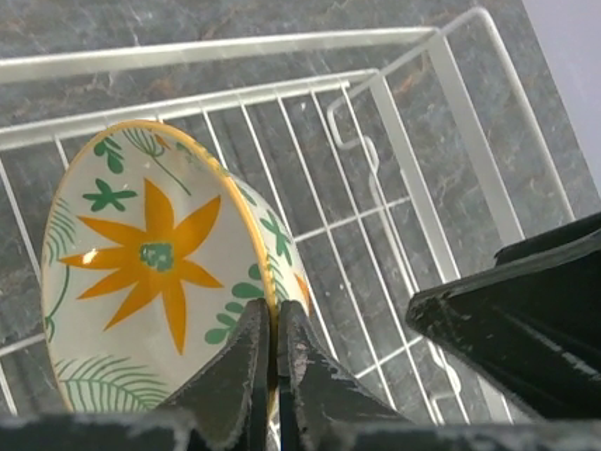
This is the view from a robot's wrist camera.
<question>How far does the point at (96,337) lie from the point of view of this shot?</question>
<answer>20.1 centimeters</answer>
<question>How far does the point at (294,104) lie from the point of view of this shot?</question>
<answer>39.5 centimeters</answer>
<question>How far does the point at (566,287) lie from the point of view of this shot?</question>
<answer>16.3 centimeters</answer>
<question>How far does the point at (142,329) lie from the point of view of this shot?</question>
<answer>20.1 centimeters</answer>
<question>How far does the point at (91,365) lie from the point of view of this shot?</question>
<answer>20.0 centimeters</answer>
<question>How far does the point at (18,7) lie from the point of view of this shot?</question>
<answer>29.8 centimeters</answer>
